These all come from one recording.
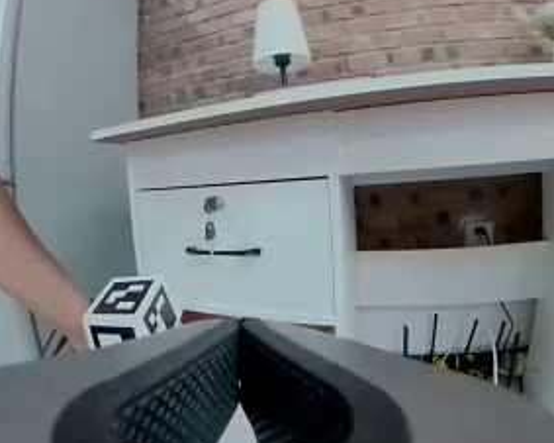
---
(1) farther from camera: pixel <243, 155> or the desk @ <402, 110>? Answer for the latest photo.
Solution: pixel <243, 155>
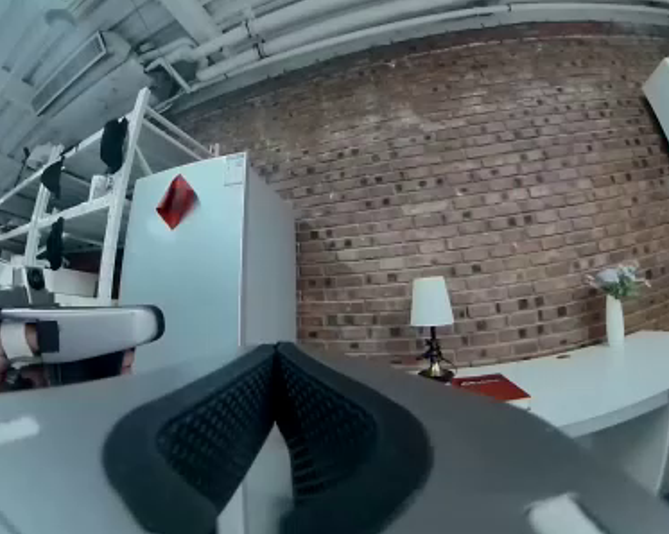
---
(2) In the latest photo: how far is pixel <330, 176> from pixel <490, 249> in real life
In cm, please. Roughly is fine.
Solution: approximately 83cm
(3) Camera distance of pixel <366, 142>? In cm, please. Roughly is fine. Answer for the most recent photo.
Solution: approximately 133cm
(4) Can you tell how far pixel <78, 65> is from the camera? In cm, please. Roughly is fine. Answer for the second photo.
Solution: approximately 108cm
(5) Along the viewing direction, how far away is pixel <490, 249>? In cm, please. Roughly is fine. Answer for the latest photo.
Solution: approximately 116cm
